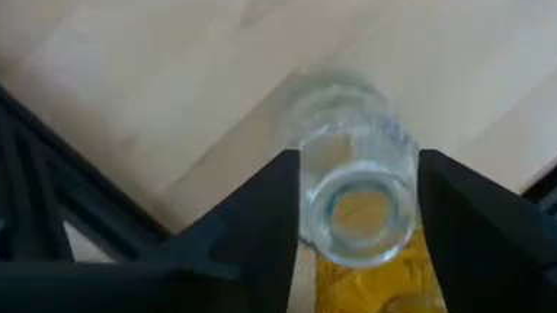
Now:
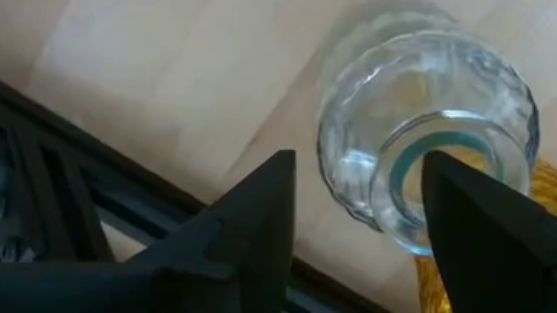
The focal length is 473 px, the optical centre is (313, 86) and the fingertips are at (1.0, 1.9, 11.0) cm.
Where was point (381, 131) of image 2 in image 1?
[323, 172]
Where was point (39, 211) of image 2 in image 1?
[10, 191]
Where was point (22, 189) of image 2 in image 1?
out of view
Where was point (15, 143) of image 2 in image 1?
out of view
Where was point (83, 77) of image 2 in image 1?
[62, 82]
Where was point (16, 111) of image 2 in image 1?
out of view
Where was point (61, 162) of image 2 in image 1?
[31, 150]
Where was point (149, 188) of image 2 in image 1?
[98, 186]
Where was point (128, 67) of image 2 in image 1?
[105, 81]
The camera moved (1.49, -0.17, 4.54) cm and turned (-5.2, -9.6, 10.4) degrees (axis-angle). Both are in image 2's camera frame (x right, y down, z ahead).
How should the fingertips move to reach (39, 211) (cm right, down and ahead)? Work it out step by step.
In image 1: (10, 191)
Lens distortion: small
With the camera's turn undone = (10, 191) rotated by (5.2, 9.6, -10.4) degrees = (133, 181)
Disparity in x = 133 - 39 = 94 px
Pixels from centre = 133 - 313 = -180 px
Depth = (focal length × move right - pixels from centre × move ahead) / disparity = (473 × 1.49 - (-180) × 4.54) / 94 = (704.77 - (-817.2)) / 94 = 1521.97 / 94 = 16.2 cm
Right of the camera = (x - centre x) × depth / focal length = (39 - 313) × 16.2 / 473 = -9.4 cm
Down from the camera = (y - centre y) × depth / focal length = (211 - 86) × 16.2 / 473 = 4.3 cm
Offset = (right, down, depth) - fingertips = (-9.4, 4.3, 16.2) - (1.0, 1.9, 11.0) = (-10.4, 2.4, 5.2) cm
Would closing now pinch that exact spot? no
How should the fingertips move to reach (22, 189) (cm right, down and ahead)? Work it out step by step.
In image 1: out of view, so can't triangulate
Depth by eye ≈ 16.7 cm
Right of the camera = (x - centre x) × depth / focal length = (22 - 313) × 16.7 / 473 = -10.3 cm
Down from the camera = (y - centre y) × depth / focal length = (189 - 86) × 16.7 / 473 = 3.6 cm
Offset = (right, down, depth) - fingertips = (-10.3, 3.6, 16.7) - (1.0, 1.9, 11.0) = (-11.3, 1.7, 5.7) cm
Would closing now pinch that exact spot? no
